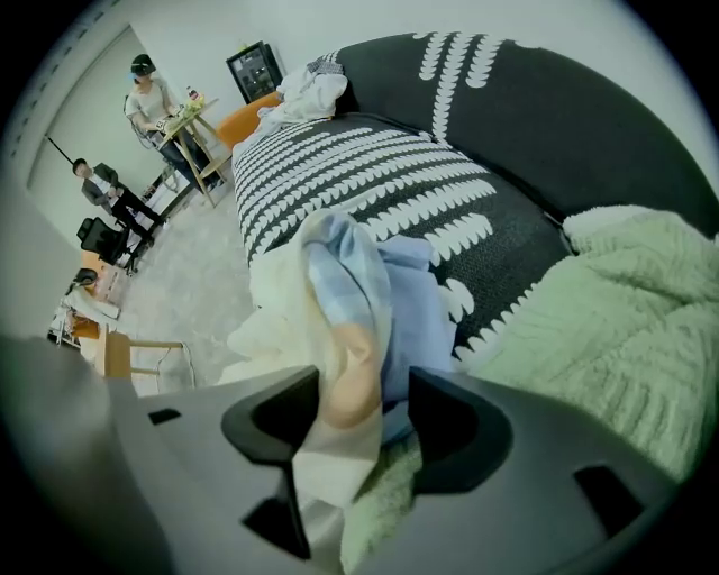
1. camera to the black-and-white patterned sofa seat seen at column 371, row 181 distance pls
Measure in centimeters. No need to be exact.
24 cm
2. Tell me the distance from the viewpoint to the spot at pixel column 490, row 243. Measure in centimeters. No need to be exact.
17 cm
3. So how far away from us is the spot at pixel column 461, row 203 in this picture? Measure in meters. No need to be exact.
0.20 m
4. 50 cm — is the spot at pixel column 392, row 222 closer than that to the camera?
Yes
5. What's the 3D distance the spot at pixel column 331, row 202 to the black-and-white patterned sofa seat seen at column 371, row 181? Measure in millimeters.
73 mm
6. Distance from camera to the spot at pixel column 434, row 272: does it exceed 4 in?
Yes
